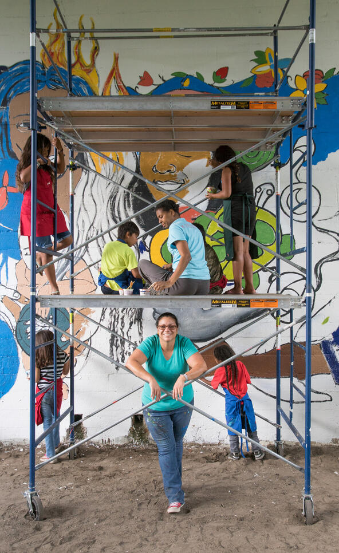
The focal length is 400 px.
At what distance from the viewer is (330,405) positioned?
4.69 m

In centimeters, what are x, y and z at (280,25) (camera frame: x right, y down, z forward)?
(132, -297, 475)

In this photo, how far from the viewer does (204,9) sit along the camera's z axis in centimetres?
480

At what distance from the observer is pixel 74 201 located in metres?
4.83

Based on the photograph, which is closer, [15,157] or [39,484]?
[39,484]

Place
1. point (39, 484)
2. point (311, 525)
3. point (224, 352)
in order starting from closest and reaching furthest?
point (311, 525) → point (39, 484) → point (224, 352)

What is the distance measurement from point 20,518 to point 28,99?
14.7ft

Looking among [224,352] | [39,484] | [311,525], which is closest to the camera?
[311,525]

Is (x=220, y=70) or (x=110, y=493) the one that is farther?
(x=220, y=70)

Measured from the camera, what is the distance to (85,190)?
485 cm

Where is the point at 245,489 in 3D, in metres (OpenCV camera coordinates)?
(0.70, 1.97, 3.71)

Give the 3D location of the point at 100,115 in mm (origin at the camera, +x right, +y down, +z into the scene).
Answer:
(-624, -1452, 3623)

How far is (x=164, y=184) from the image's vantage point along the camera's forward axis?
4.85m

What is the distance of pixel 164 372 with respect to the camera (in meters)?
3.37

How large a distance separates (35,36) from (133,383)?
11.8ft

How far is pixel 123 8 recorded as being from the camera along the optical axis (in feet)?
15.8

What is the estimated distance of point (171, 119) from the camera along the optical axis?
3.61 m

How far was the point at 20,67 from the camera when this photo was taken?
4.89 meters

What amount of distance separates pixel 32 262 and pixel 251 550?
2.70 m

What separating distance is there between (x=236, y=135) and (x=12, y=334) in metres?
3.42

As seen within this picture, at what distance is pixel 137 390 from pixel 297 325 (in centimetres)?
204

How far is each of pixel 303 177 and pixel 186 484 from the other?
11.8ft

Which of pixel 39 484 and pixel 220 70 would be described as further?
pixel 220 70
